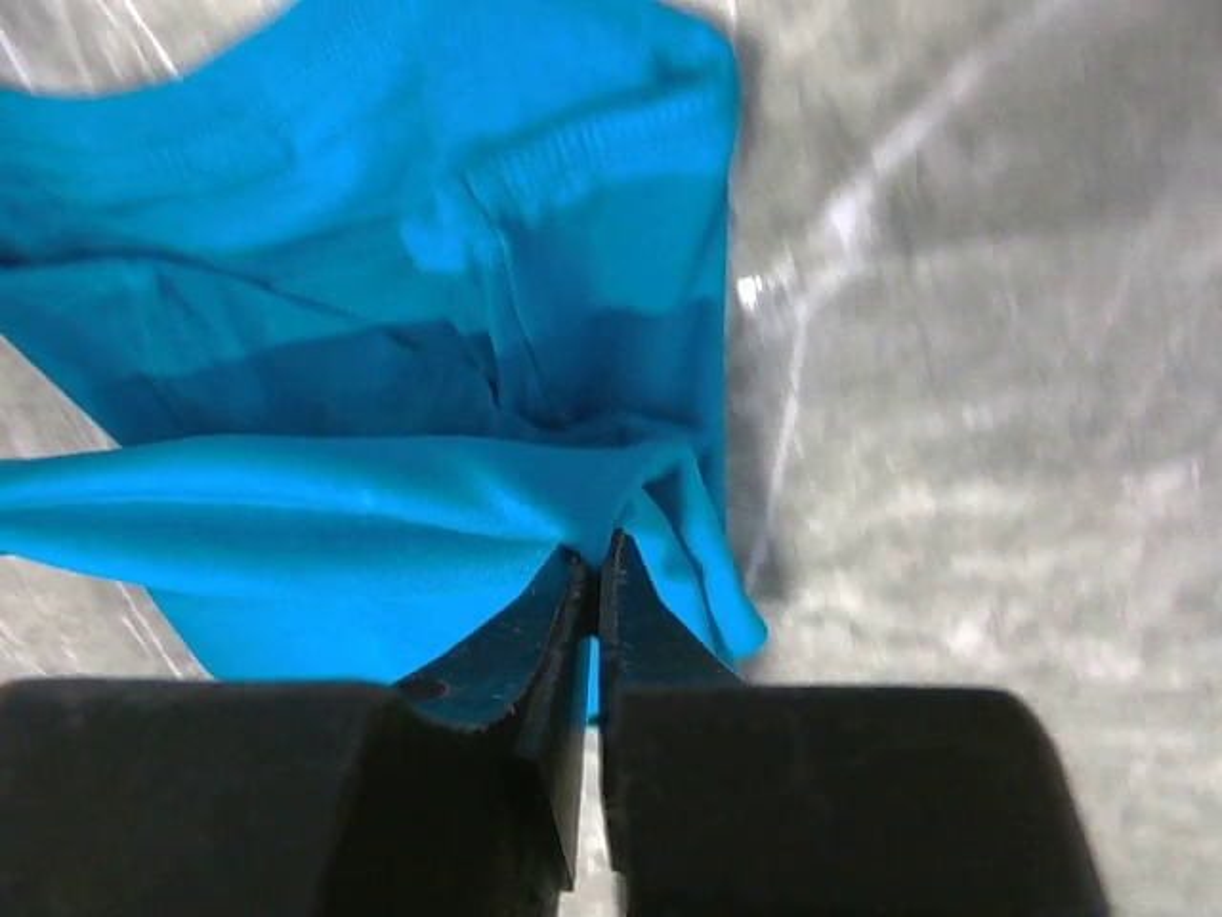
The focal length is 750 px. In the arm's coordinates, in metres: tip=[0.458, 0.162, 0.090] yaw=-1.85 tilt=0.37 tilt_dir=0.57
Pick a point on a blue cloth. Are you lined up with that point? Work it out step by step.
Blue cloth: pixel (375, 281)
Spot straight below the gripper: (677, 387)
Gap right in the picture ≈ -0.089 m
Gap up in the picture ≈ 0.017 m
Picture right, in the arm's axes = (cos(yaw), sin(yaw)) = (cos(-1.85), sin(-1.85)) = (-0.276, -0.961)
Picture up, in the arm's axes = (-sin(yaw), cos(yaw)) = (0.961, -0.276)
Move = gap right * picture right + gap up * picture up = -0.089 * (-0.276, -0.961) + 0.017 * (0.961, -0.276) = (0.041, 0.081) m
Goal = tip + move = (0.458, 0.162) + (0.041, 0.081) = (0.499, 0.243) m
Distance to move = sqrt(0.041^2 + 0.081^2) = 0.091 m
Lined up (within 0.02 m)? 0.091 >= 0.02, so no
